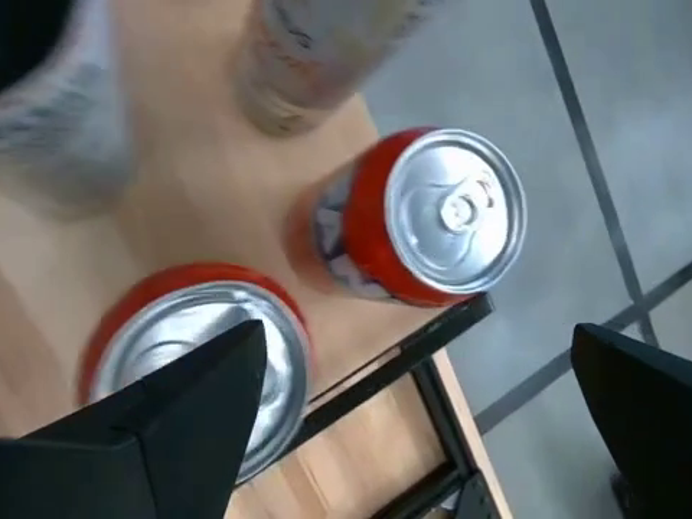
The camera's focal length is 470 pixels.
If the box drawn around the silver can at (42, 130) is expanded until it covers the carried can at (404, 229) too, which vertical edge of the box stays where it was, the right or left one?
left

Which of the silver can at (42, 130) or the carried can at (404, 229) could the wrist camera touch with a shorter straight move?
the silver can

If a robot misplaced the carried can at (404, 229) onto the silver can at (42, 130)'s location, which direction in the image fixes it, right or left?
right

If an editor dragged the two together until they overlapped, respecting occlusion by depth, which of the silver can at (42, 130) or the carried can at (404, 229) would get covered?
the carried can

Which of the silver can at (42, 130) or the carried can at (404, 229) would a wiper moving upward from the image's bottom border reach sooner?
the carried can

